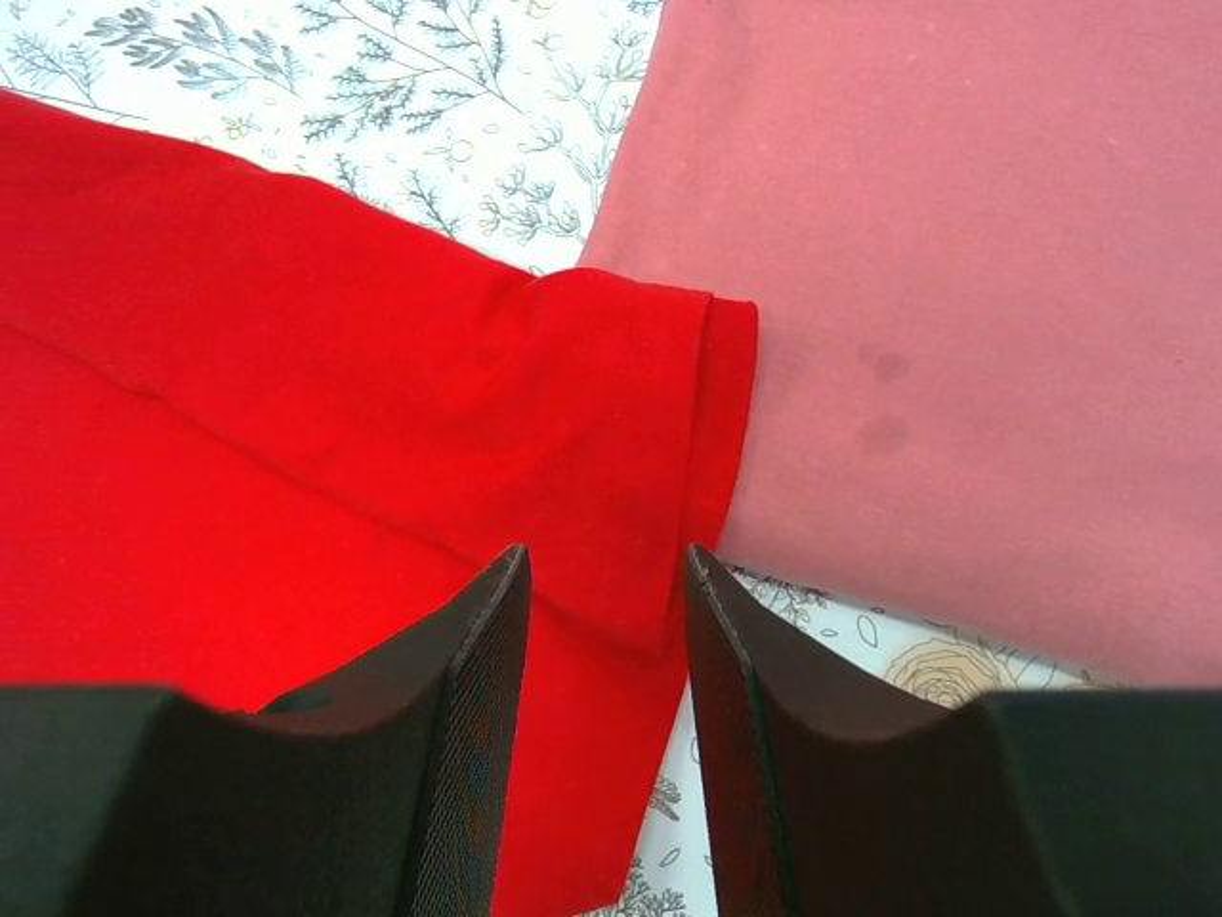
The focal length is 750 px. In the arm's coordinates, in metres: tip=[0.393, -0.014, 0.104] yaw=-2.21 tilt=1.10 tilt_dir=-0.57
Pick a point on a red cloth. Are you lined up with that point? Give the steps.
Red cloth: pixel (287, 409)
Spot straight below the gripper: (638, 584)
Error right in the picture ≈ -0.123 m
Error up in the picture ≈ 0.062 m
Picture right, in the arm's axes = (cos(yaw), sin(yaw)) = (cos(-2.21), sin(-2.21)) = (-0.597, -0.803)
Picture up, in the arm's axes = (-sin(yaw), cos(yaw)) = (0.803, -0.597)
Move = error right × picture right + error up × picture up = -0.123 × (-0.597, -0.803) + 0.062 × (0.803, -0.597) = (0.123, 0.062) m
Target = tip + move = (0.393, -0.014) + (0.123, 0.062) = (0.516, 0.048) m
Distance to move = √(0.123² + 0.062²) = 0.138 m
Lined up (within 0.02 m)? 0.138 ≥ 0.02, so no
